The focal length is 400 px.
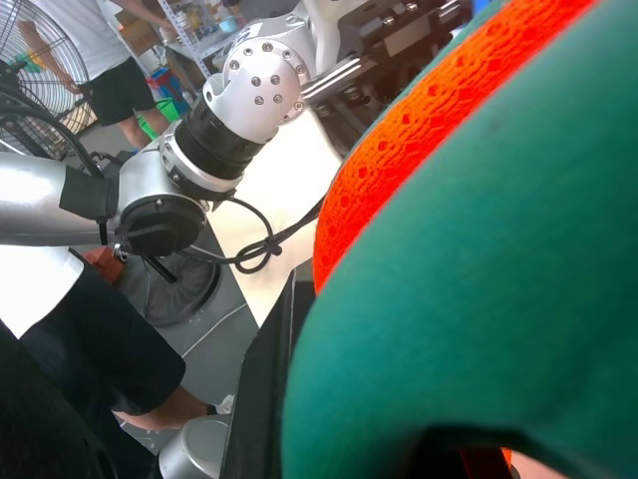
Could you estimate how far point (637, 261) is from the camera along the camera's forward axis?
44 mm

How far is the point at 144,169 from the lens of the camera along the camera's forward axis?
28.4 cm

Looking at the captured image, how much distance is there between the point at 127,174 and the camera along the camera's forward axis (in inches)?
11.36

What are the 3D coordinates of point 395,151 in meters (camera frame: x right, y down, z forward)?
(0.013, -0.014, 0.061)

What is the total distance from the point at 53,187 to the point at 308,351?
0.967ft

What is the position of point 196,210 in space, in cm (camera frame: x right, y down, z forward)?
(-8.8, -2.2, 29.5)

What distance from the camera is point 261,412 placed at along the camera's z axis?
6.3cm

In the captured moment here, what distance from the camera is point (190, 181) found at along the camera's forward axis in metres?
0.279

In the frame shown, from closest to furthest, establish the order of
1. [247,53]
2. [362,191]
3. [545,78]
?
[545,78], [362,191], [247,53]

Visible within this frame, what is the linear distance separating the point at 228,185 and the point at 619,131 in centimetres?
26.8

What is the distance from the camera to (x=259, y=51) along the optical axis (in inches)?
9.01

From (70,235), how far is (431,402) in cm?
31.1

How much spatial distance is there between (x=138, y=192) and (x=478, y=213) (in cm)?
27.6

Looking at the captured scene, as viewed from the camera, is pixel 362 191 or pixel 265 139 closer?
pixel 362 191

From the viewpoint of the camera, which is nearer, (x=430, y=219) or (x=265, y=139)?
(x=430, y=219)

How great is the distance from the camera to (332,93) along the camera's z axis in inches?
6.14

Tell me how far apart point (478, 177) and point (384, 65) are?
0.119m

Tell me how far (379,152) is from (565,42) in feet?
0.090

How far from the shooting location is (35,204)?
0.904 ft

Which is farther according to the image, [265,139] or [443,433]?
[265,139]

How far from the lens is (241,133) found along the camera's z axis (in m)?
0.255

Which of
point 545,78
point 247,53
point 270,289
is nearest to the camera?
point 545,78

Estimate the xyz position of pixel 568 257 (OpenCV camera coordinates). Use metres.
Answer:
(0.030, 0.002, 0.045)
